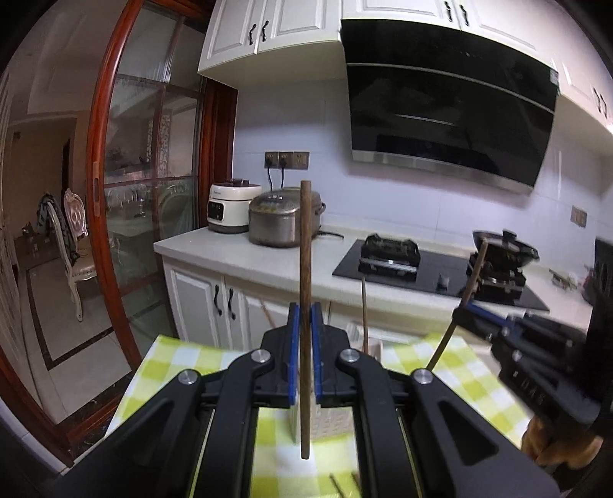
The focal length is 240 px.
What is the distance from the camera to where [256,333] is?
82.1cm

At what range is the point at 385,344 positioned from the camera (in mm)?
637

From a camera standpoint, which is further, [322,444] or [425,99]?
[425,99]

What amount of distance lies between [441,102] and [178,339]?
1836mm

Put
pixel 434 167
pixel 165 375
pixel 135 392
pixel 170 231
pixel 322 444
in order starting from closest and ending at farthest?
pixel 322 444, pixel 135 392, pixel 165 375, pixel 434 167, pixel 170 231

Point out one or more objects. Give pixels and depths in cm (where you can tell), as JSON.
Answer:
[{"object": "white perforated holder", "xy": [329, 421], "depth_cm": 26.6}, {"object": "green-and-white checked cloth", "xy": [172, 368], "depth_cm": 39.5}, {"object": "dark brown wooden chopstick", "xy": [305, 245]}]

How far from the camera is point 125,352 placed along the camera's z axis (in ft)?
2.851

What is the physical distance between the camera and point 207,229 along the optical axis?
1.144m

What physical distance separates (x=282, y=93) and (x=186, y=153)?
0.633 metres

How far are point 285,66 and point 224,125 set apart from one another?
54.2 centimetres

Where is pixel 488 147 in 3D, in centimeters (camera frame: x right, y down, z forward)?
(74.4, -42.7, 67.8)

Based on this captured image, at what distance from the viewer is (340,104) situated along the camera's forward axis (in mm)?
1003

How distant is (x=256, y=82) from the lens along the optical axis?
1.045 metres

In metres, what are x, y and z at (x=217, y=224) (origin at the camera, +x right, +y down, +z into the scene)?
(-0.412, -0.131, 1.043)

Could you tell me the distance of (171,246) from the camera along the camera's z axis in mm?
865

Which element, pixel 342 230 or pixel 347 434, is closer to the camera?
pixel 347 434

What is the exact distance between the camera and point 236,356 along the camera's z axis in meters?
0.466

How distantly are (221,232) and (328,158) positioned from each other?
2.087ft
